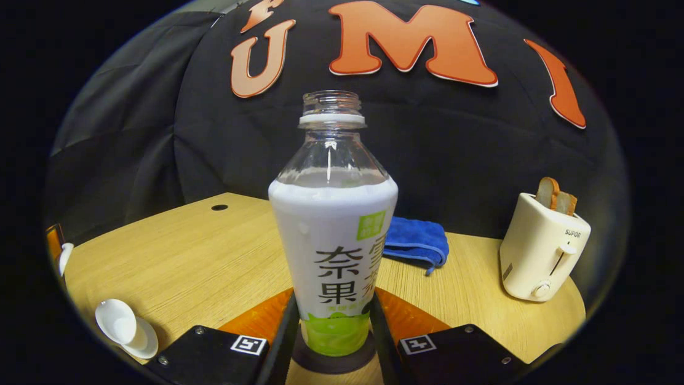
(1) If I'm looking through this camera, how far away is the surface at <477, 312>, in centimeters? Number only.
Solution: 16.3
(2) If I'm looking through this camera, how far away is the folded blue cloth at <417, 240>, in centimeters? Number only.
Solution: 29.8
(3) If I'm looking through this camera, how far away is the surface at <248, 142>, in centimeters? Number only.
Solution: 48.4
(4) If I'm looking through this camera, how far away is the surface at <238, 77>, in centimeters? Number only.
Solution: 43.4
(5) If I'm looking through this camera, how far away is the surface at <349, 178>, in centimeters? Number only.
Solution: 7.3
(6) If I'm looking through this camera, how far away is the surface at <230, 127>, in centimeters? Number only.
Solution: 48.6
